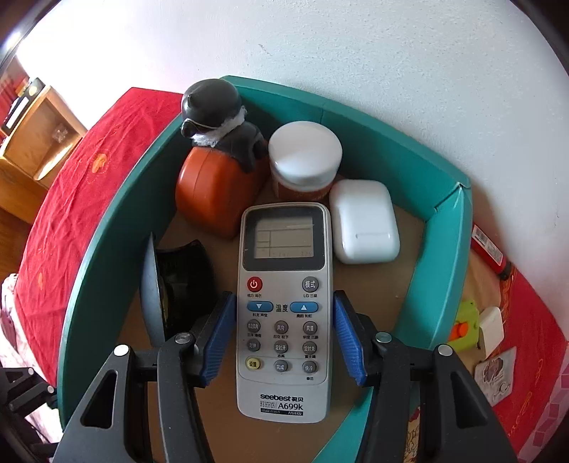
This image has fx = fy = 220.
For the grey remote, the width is 50 mm.
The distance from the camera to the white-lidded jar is 106 mm.
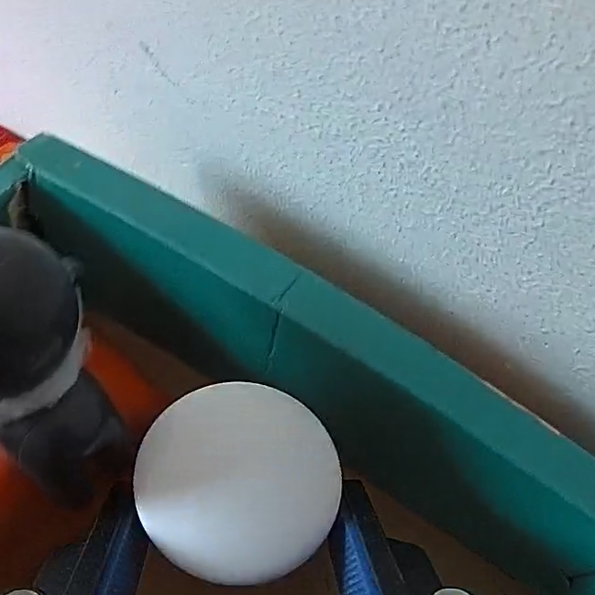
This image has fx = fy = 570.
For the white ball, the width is 41 mm.
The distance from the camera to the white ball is 103 mm.
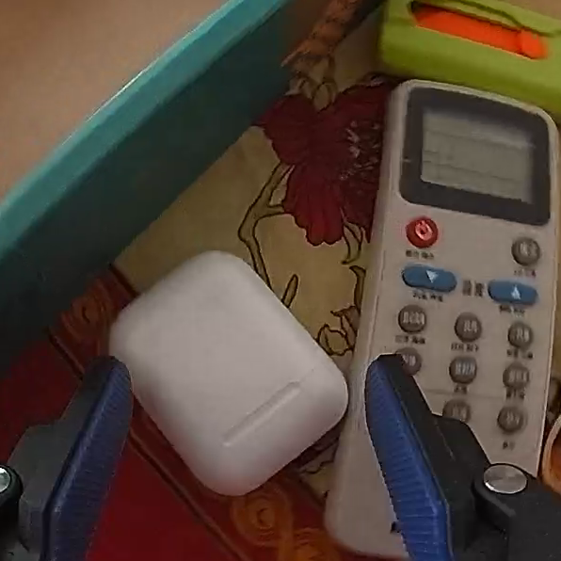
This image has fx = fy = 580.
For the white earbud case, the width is 38 mm.
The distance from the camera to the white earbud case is 118 mm.
